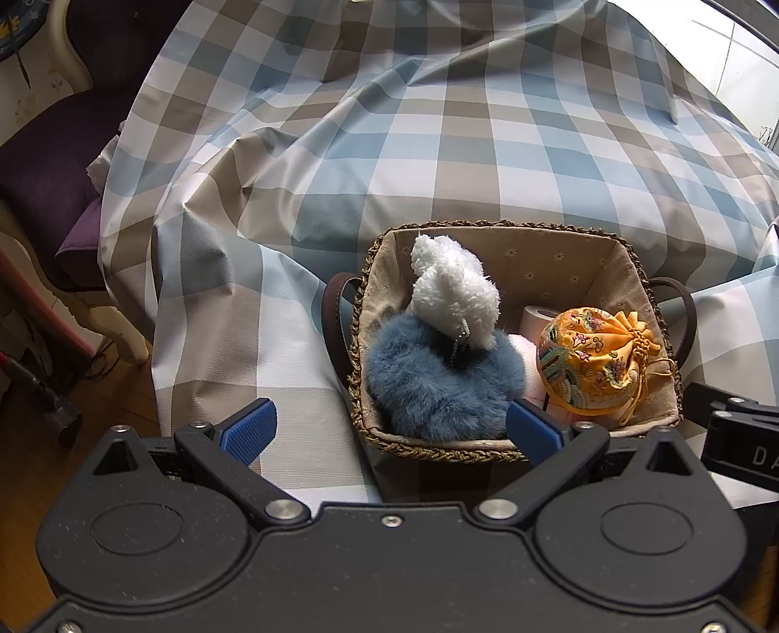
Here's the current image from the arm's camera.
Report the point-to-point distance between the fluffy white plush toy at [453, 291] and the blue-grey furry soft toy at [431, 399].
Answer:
6 cm
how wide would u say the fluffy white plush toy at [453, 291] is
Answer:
5 cm
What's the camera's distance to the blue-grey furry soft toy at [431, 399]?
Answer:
20 cm
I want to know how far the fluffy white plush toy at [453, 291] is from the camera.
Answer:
21 cm
